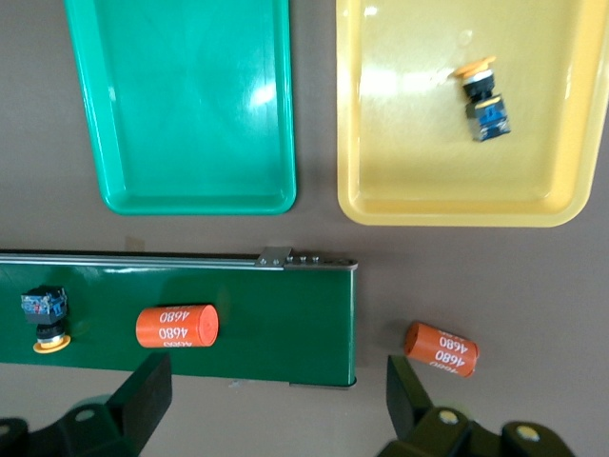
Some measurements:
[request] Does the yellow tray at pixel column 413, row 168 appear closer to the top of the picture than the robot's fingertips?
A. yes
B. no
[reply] A
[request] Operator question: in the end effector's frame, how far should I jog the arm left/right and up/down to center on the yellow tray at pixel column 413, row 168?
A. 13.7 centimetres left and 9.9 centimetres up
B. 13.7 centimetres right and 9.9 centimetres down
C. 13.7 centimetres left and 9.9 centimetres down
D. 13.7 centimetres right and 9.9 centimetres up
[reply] D
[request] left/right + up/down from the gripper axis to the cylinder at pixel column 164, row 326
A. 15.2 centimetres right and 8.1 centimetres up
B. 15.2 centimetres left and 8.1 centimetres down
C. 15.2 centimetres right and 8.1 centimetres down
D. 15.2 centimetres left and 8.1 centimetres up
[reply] B
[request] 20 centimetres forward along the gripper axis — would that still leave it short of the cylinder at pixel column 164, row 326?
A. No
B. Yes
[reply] B
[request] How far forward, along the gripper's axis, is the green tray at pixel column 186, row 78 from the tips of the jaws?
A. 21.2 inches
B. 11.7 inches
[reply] B
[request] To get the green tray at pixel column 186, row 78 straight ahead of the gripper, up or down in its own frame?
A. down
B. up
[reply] B
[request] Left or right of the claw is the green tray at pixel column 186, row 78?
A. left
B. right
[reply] A
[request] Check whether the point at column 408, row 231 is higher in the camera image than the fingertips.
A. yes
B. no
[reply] A
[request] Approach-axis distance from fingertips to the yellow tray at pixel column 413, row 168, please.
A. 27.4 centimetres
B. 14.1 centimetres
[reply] A
